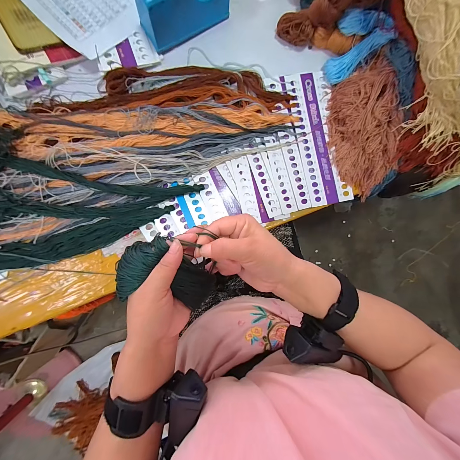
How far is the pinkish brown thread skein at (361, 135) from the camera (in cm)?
34.7
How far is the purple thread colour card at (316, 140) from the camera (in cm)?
37.5
